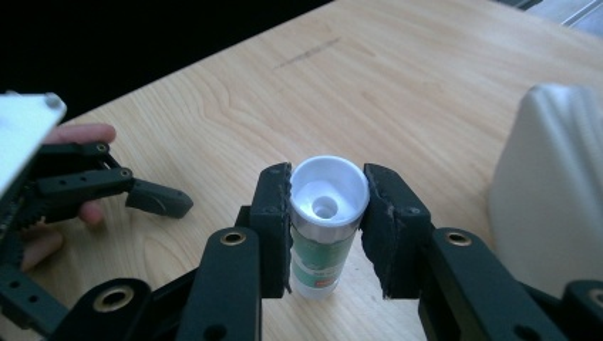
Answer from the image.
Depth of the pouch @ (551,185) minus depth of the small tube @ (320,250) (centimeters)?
Just about 3.0 cm.
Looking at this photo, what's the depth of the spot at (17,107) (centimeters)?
About 12.5 cm from the camera.
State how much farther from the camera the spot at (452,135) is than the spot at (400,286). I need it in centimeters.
17.6 cm, approximately.
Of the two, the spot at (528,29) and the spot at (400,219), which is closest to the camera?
The spot at (400,219).
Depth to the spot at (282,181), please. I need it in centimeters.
Around 9.2 cm.
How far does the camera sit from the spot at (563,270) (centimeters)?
Estimated at 12.9 cm.
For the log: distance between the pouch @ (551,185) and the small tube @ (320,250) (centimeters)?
Somewhere around 10.7 cm.
